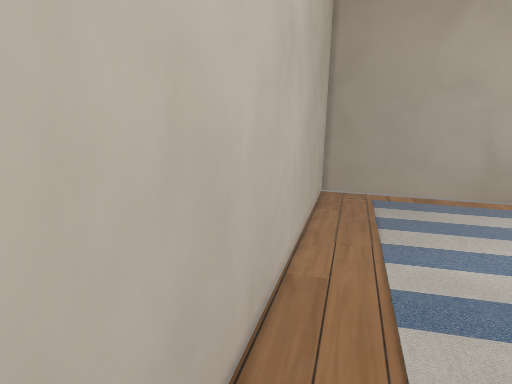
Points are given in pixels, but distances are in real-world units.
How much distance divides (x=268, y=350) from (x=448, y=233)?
1139 mm

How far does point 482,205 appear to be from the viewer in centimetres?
225.0

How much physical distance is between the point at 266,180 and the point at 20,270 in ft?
2.197

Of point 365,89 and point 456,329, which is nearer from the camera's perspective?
point 456,329

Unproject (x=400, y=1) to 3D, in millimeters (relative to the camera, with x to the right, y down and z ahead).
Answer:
(817, -1077, 2287)

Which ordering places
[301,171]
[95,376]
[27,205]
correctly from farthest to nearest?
[301,171] > [95,376] > [27,205]

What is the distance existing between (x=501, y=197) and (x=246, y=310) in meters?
2.129

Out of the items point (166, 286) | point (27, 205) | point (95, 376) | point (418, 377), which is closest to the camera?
point (27, 205)

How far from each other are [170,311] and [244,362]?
0.378 meters

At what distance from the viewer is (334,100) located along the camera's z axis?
2465 millimetres

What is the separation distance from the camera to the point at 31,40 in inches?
8.83

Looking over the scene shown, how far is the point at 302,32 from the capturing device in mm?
1238

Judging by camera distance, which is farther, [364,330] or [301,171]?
[301,171]

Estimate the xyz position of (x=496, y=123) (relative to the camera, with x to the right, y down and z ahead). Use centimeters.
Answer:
(135.6, -38.6, 228.0)

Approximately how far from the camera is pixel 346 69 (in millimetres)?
2418

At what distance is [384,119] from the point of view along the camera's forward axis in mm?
2417

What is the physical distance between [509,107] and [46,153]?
8.427ft

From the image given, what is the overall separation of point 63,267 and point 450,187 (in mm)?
2487

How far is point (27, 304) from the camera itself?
0.774 ft

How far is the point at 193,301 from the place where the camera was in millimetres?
500

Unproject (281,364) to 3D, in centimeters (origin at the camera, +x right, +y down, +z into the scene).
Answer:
(4.7, 32.1, 75.2)

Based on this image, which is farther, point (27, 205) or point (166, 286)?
point (166, 286)

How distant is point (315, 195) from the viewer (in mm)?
2155
